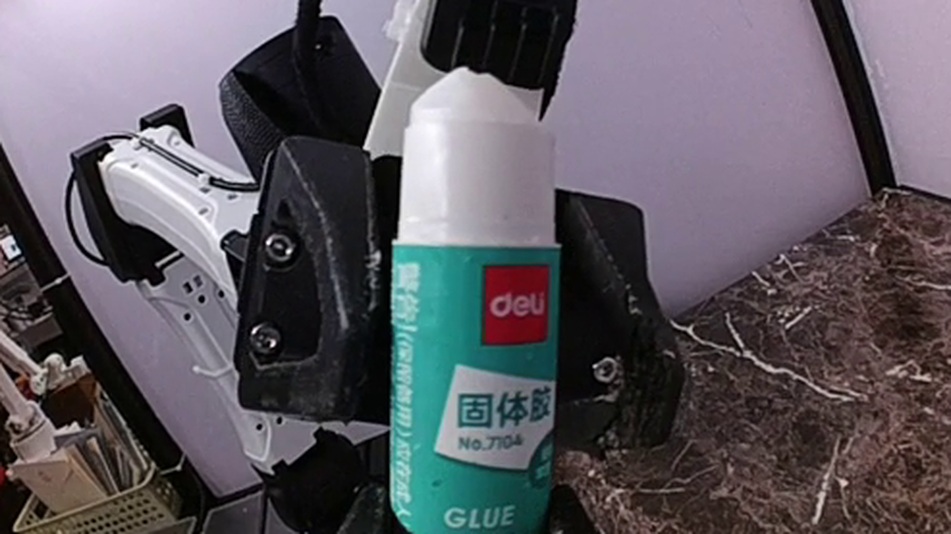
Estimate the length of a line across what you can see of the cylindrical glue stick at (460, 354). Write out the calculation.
True span ≈ 2.1 cm
Edges: (393, 354), (555, 356)
Span in pixels = √((555 - 393)² + (356 - 354)²) = 162 px
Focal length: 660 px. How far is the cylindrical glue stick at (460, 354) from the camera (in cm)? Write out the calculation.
Depth = focal length × true span / span in pixels = 660 × 2.1 / 162 = 8.6 cm
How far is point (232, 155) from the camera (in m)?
0.70
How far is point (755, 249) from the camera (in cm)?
78.5
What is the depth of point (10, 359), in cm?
107.4
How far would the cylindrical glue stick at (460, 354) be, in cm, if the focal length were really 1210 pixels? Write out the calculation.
Depth = focal length × true span / span in pixels = 1210 × 2.1 / 162 = 15.7 cm
